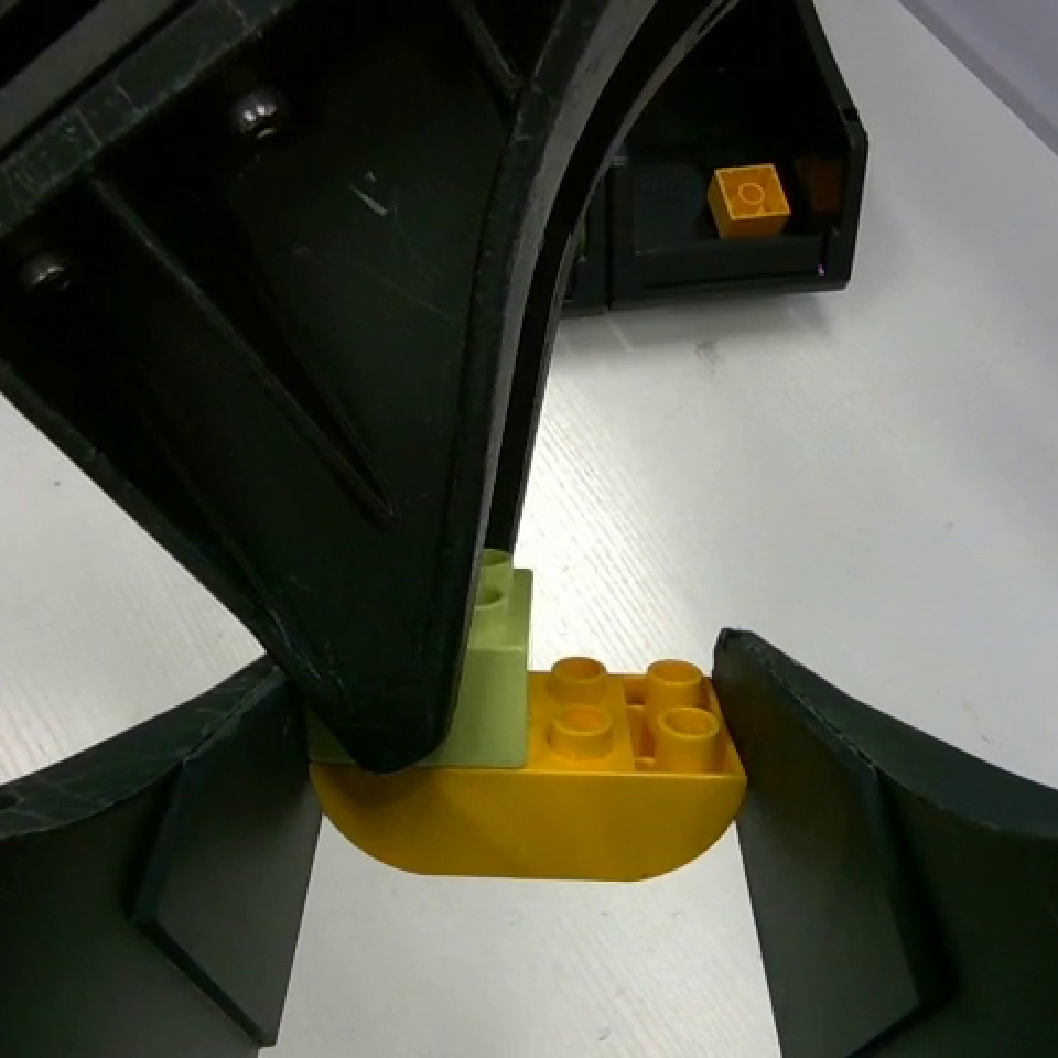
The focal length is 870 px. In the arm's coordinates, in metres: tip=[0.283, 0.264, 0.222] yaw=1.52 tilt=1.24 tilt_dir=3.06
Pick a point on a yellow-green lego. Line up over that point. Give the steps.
Yellow-green lego: pixel (486, 737)
Where the gripper would land: (490, 777)
Gap right in the image: about -0.006 m
Gap up in the image: about -0.018 m, after correcting for the viewing angle (in raw pixels, the point is above the landing spot)
Image right, in the arm's axes = (cos(yaw), sin(yaw)) = (cos(1.52), sin(1.52)) = (0.051, 0.999)
Image up, in the arm's axes = (-sin(yaw), cos(yaw)) = (-0.999, 0.051)
Move = gap right * image right + gap up * image up = -0.006 * (0.051, 0.999) + (-0.018) * (-0.999, 0.051) = (0.018, -0.007) m
New position = tip + move = (0.283, 0.264) + (0.018, -0.007) = (0.301, 0.257) m
Length of the move = sqrt(0.018^2 + (-0.007)^2) = 0.019 m
Lined up before the move (within 0.02 m)? 0.019 < 0.02, so yes
